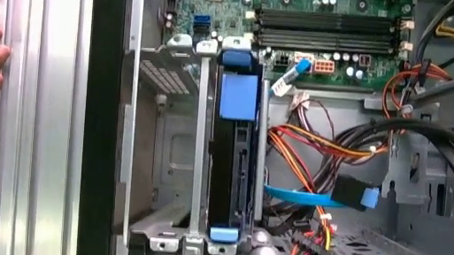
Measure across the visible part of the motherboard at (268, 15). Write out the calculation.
Real size ≈ 23.4 cm
Edge pixels: (165, 12), (408, 20)
Size in pixels = √((408 - 165)² + (20 - 12)²) = 243 px
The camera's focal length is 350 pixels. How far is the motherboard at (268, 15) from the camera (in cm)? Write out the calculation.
Distance = focal length · real size / size in pixels = 350 · 23.4 / 243 = 33.7 cm
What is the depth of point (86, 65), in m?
0.374
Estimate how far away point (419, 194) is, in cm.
30.3
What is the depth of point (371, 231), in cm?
33.0
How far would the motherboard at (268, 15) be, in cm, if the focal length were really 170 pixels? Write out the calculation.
Distance = focal length · real size / size in pixels = 170 · 23.4 / 243 = 16.4 cm
